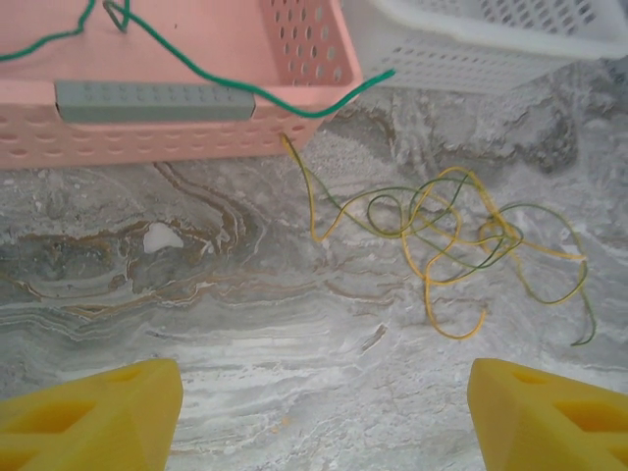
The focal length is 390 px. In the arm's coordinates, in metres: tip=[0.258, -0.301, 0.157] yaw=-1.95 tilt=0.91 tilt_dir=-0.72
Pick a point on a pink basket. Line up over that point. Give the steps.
Pink basket: pixel (287, 46)
Spot straight below the gripper: (225, 388)
Error right in the picture ≈ 0.017 m
Error up in the picture ≈ 0.230 m
Picture right, in the arm's axes = (cos(yaw), sin(yaw)) = (cos(-1.95), sin(-1.95)) = (-0.370, -0.929)
Picture up, in the arm's axes = (-sin(yaw), cos(yaw)) = (0.929, -0.370)
Move = error right × picture right + error up × picture up = 0.017 × (-0.370, -0.929) + 0.230 × (0.929, -0.370) = (0.207, -0.101) m
Target = tip + move = (0.258, -0.301) + (0.207, -0.101) = (0.465, -0.402) m
Length of the move = √(0.207² + (-0.101)²) = 0.230 m
Lined up before the move (within 0.02 m)? 0.230 ≥ 0.02, so no
